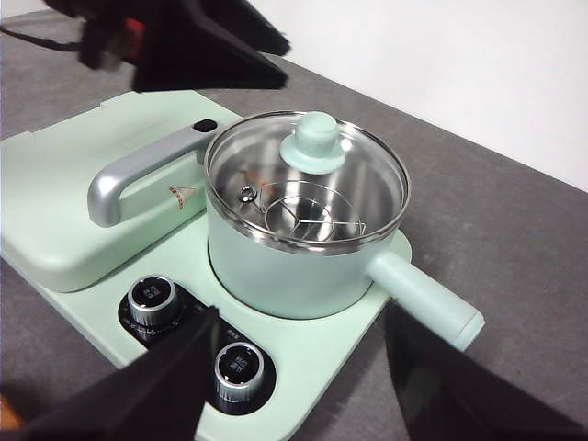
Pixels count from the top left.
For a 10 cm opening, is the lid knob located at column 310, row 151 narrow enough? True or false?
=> true
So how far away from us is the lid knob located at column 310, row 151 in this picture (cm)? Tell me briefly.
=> Looks like 29.1 cm.
